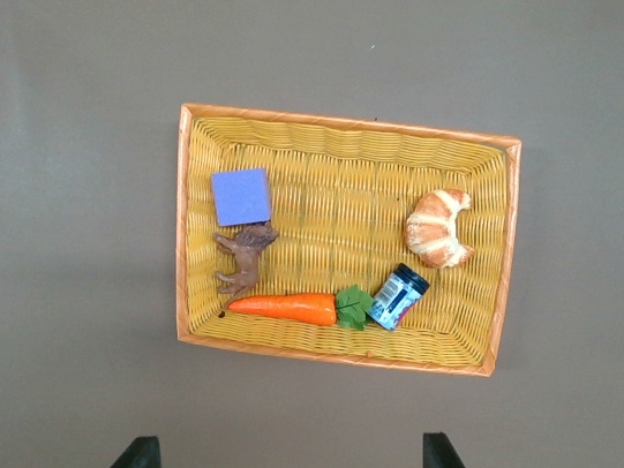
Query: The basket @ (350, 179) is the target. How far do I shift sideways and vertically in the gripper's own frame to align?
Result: Go 1.9 inches right and 5.4 inches up.
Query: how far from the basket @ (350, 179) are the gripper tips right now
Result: It measures 17.7 inches.
